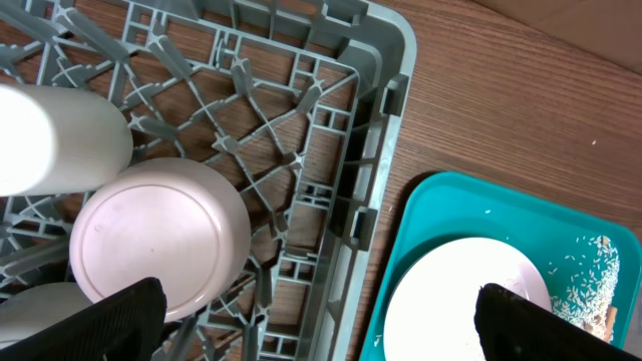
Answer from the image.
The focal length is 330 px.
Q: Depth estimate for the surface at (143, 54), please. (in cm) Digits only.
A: 27.5
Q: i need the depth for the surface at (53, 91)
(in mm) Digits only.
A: 184
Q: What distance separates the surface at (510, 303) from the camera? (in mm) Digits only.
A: 80
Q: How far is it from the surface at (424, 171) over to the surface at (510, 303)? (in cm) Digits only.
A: 26.8
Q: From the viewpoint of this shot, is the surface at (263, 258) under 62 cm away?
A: yes
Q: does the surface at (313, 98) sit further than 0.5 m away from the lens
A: no
